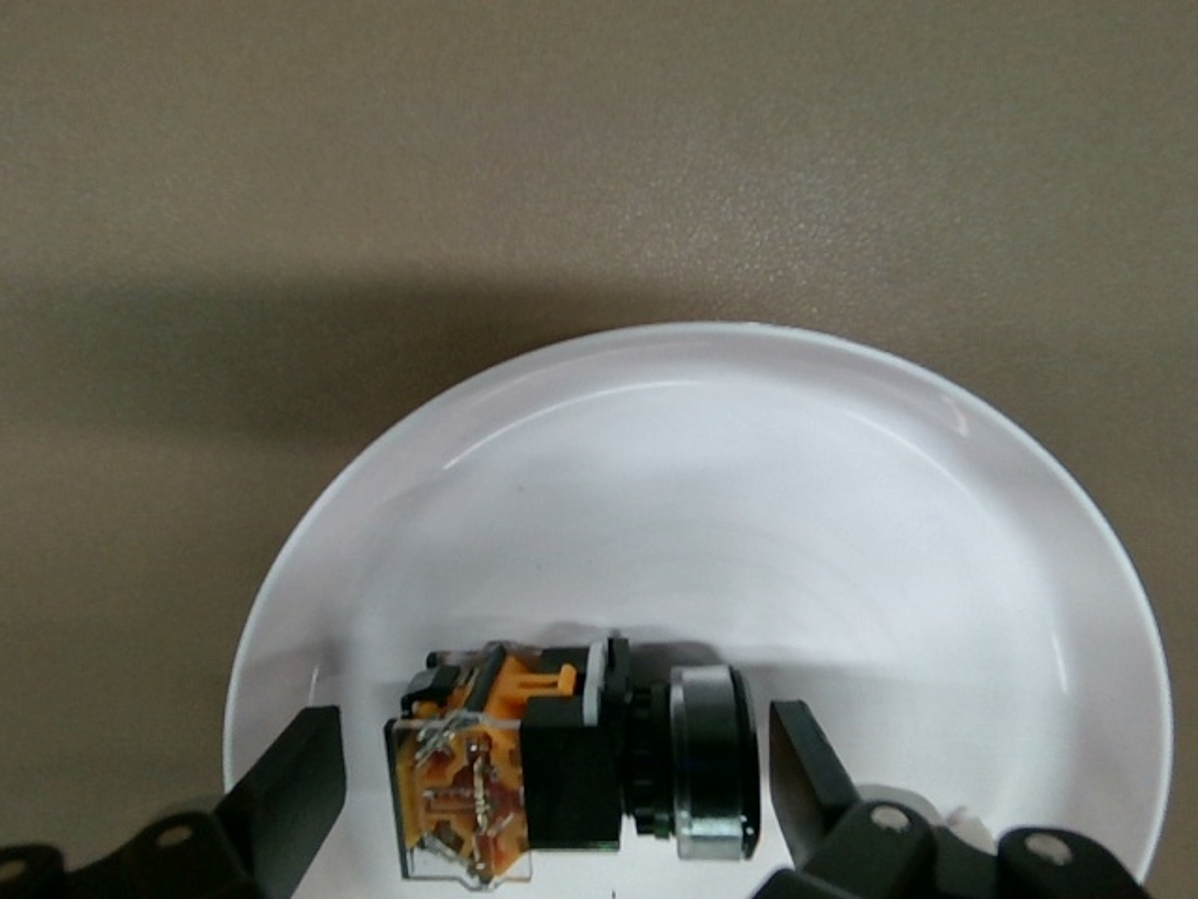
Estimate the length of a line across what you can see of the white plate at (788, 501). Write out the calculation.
True size ~ 16.6 cm
Edge pixels: (250, 621), (1141, 591)
Size in the image = sqrt((1141 - 250)**2 + (621 - 591)**2) = 892 px
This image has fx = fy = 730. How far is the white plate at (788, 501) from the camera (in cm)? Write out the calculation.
Depth = focal length * true size / size in the image = 730 * 16.6 / 892 = 13.6 cm
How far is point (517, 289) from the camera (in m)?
0.141
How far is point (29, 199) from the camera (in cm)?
13.8
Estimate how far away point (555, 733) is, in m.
0.128
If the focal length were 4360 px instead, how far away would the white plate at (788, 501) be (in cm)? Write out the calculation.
Depth = focal length * true size / size in the image = 4360 * 16.6 / 892 = 81.1 cm
